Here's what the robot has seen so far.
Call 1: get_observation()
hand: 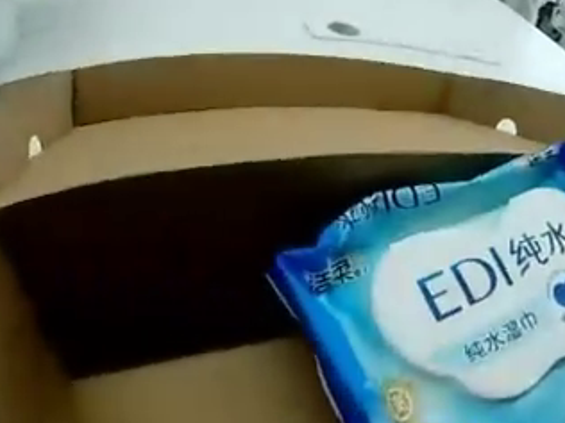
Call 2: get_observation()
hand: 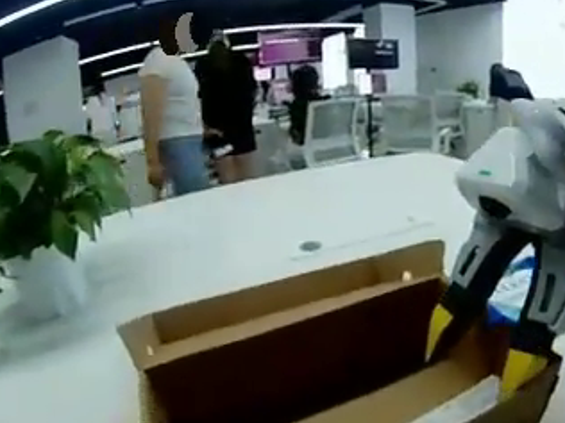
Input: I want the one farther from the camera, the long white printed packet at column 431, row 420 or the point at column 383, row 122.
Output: the point at column 383, row 122
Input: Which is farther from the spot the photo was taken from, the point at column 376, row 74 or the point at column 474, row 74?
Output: the point at column 474, row 74
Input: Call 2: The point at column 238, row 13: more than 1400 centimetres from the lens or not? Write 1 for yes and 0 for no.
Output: 0
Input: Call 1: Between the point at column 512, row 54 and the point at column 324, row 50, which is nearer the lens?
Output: the point at column 324, row 50
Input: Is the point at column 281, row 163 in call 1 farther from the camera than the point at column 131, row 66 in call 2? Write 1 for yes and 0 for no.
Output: 0
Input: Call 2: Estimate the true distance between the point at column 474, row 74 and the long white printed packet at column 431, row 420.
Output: around 664.0 centimetres
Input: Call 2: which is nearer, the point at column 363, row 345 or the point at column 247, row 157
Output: the point at column 363, row 345
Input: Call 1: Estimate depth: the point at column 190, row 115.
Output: around 23.5 centimetres
